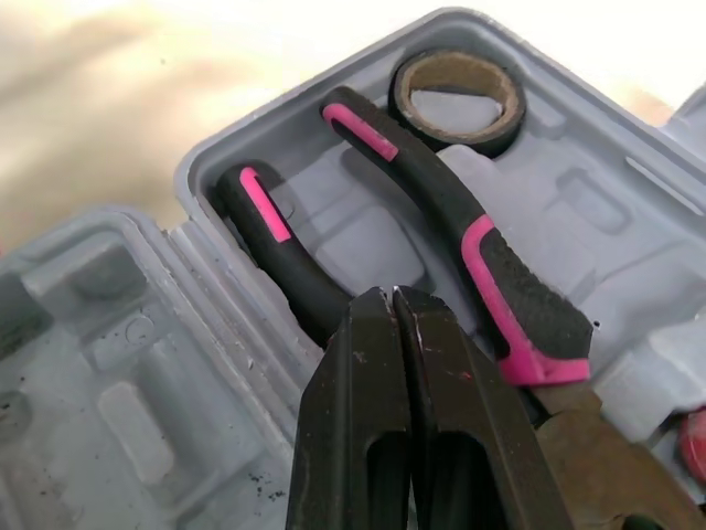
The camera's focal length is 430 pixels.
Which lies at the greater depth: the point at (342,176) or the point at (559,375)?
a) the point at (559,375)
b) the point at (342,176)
b
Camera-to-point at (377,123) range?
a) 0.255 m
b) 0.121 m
b
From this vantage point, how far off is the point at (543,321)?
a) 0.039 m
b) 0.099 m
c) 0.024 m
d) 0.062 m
b
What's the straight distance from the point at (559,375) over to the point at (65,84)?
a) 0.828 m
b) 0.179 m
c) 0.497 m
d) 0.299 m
b
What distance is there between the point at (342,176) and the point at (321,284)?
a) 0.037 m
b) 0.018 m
a
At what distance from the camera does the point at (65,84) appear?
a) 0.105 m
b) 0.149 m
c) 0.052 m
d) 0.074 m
b
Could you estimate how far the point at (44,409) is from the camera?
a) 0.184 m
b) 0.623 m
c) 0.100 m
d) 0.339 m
c
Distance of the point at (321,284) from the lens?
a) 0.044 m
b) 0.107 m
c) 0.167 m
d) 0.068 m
b
